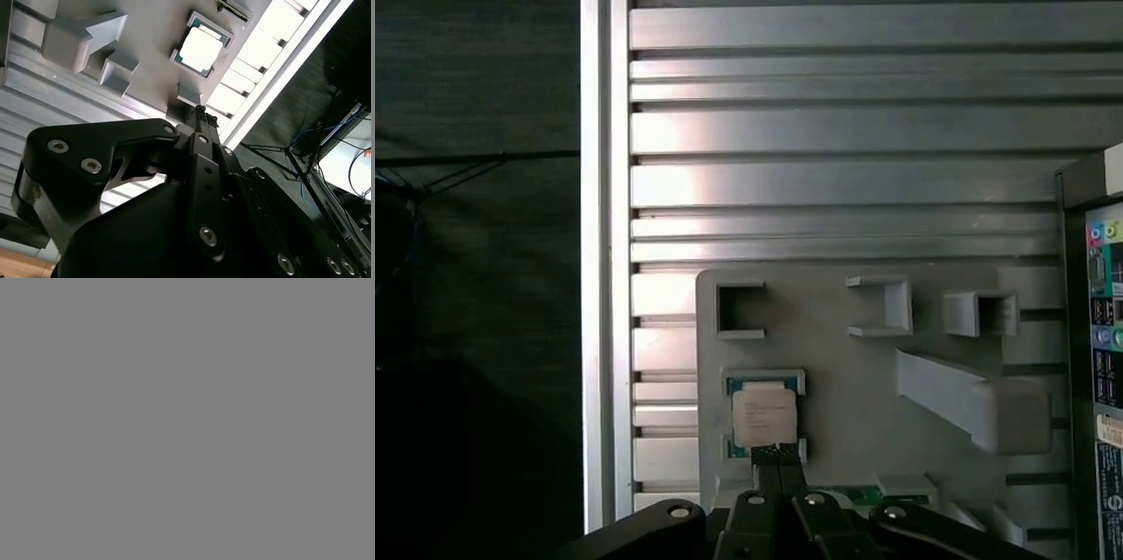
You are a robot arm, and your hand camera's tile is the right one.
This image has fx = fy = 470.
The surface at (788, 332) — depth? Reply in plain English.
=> Looks like 0.331 m.
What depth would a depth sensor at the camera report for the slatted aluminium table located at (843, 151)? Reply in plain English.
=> 0.341 m.
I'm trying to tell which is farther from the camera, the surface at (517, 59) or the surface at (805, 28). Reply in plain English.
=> Looks like the surface at (517, 59).
